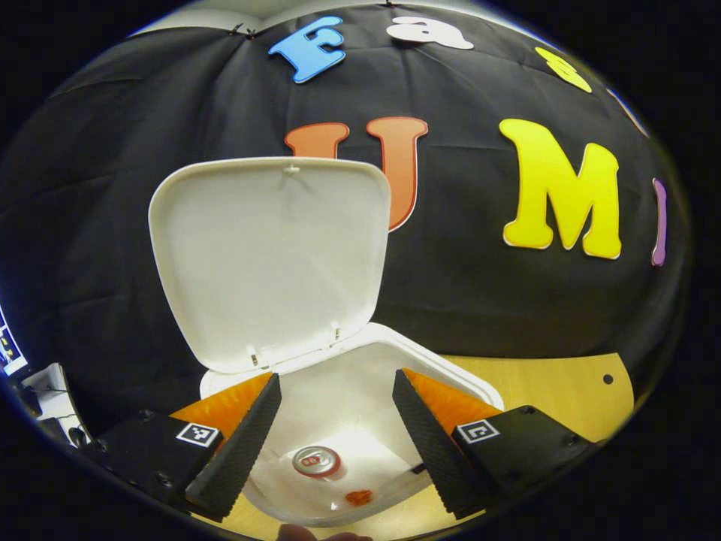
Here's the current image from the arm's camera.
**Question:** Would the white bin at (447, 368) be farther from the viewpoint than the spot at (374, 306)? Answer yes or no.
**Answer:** no

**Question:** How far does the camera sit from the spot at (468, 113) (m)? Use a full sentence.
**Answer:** From the viewpoint of this photo, the spot at (468, 113) is 0.35 m away.

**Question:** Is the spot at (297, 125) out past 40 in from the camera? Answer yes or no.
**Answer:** no

